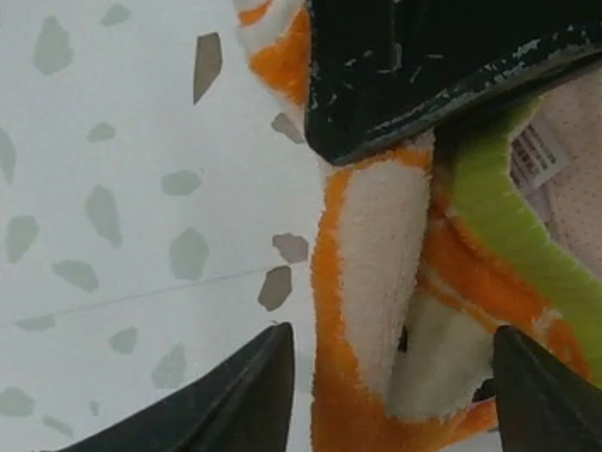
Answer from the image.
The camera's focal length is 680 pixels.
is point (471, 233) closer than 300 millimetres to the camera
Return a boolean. true
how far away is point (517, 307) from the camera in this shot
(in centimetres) 14.7 centimetres
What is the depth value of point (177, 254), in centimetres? 19.5 centimetres
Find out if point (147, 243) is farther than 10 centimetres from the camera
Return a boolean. true
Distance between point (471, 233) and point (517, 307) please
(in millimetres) 20 millimetres
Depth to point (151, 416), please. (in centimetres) 9.6 centimetres
